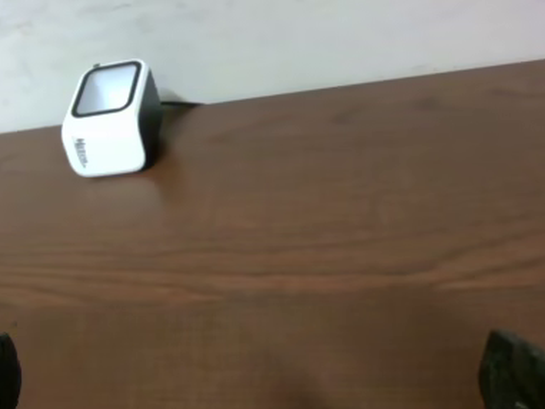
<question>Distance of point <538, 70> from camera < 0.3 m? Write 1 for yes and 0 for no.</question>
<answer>0</answer>
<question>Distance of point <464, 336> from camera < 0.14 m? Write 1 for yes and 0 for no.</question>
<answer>0</answer>
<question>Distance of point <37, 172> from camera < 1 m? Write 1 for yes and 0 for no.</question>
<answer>1</answer>
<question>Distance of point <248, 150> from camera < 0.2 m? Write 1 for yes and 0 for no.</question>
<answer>0</answer>
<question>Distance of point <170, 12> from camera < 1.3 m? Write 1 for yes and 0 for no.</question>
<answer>1</answer>
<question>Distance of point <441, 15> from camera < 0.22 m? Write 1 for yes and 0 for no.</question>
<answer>0</answer>
